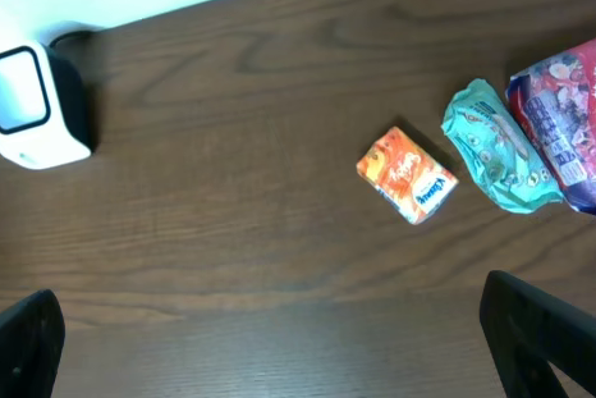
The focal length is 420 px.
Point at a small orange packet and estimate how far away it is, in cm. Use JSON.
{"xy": [407, 174], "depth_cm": 36.1}
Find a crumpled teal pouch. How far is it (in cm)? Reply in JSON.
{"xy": [495, 147], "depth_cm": 34.7}
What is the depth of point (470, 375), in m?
0.341
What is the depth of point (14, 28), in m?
0.503
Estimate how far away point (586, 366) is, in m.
0.065
